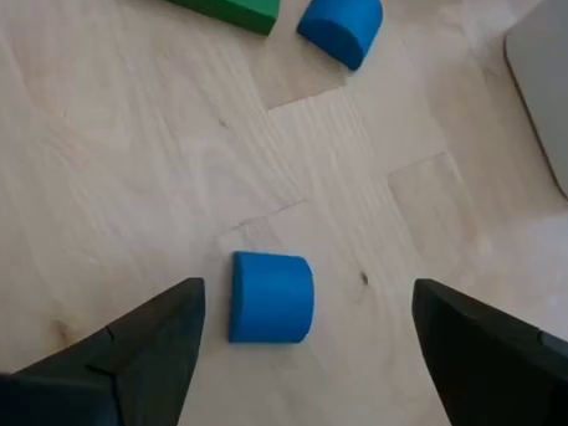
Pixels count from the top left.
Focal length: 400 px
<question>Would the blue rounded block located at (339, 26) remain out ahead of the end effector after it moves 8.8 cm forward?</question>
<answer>yes</answer>
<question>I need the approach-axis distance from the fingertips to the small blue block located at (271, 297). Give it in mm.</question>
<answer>About 37 mm.</answer>
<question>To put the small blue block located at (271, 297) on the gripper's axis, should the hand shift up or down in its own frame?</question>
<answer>For pointing at the small blue block located at (271, 297), the required vertical shift in gripper coordinates is down.</answer>
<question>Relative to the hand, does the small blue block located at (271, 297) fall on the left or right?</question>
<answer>Left, that's it.</answer>
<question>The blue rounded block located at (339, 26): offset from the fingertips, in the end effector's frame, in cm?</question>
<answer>Go 2.2 cm right, 7.6 cm up and 11.1 cm forward.</answer>
